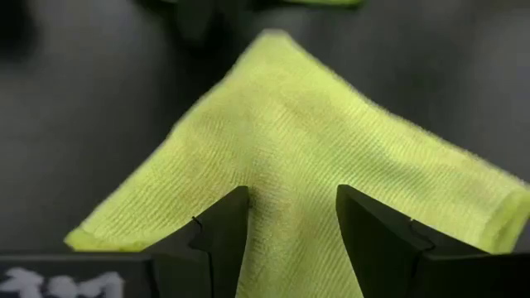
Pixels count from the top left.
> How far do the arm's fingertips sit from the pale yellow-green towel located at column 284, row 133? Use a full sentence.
The Euclidean distance from the gripper fingertips to the pale yellow-green towel located at column 284, row 133 is 3.5 centimeters.
